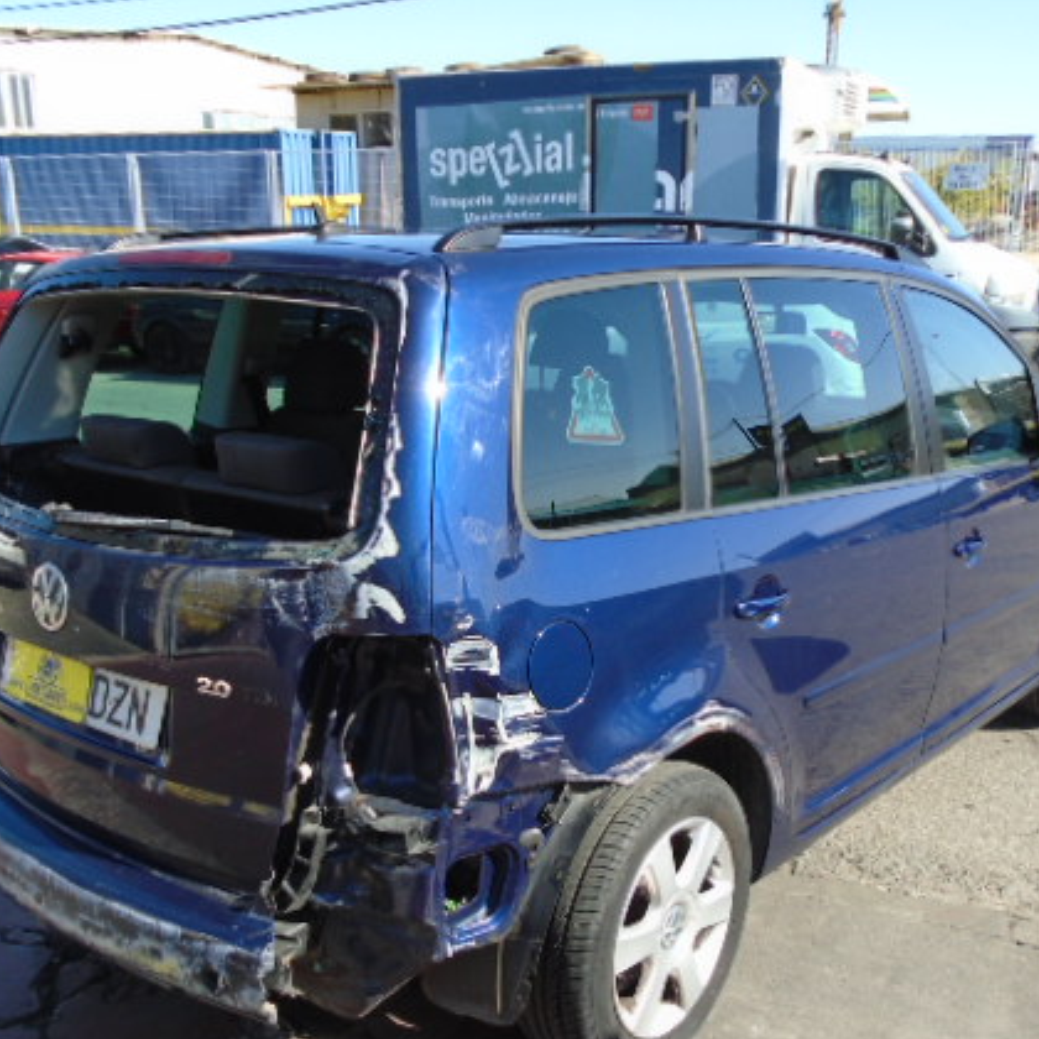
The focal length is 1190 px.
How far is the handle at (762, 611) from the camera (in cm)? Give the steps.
Edges: (735, 611), (789, 600)
True span ~ 10.4 cm
Apparent span = sqrt((789 - 735)**2 + (611 - 600)**2) = 55 px
Distance from the camera = focal length * true span / apparent span = 1190 * 10.4 / 55 = 225.0 cm
